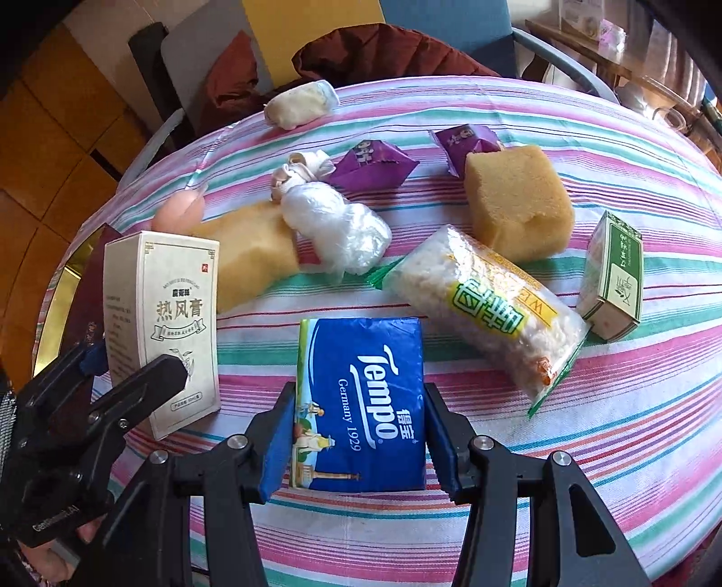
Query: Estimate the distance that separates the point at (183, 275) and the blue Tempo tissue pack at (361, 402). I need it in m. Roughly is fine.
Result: 0.09 m
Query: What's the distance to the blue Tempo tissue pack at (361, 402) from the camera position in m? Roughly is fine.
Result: 0.10 m
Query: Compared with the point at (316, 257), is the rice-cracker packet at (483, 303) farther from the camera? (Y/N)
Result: N
